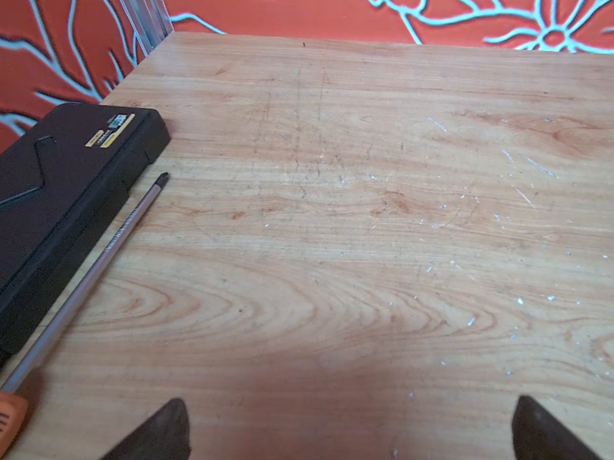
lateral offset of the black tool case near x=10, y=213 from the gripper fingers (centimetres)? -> left: 21.1 centimetres
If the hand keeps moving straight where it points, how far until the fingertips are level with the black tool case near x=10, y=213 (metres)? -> 0.121 metres
